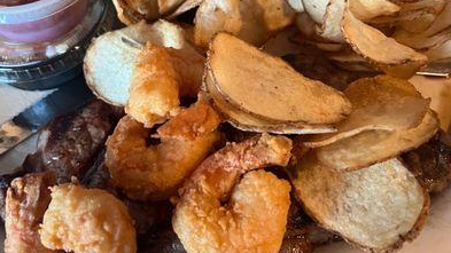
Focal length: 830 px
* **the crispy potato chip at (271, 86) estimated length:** 6 cm
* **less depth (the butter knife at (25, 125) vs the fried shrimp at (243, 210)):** the fried shrimp
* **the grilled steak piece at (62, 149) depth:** 35 cm
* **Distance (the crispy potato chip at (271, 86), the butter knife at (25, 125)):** 12 cm
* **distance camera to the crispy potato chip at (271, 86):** 33 cm
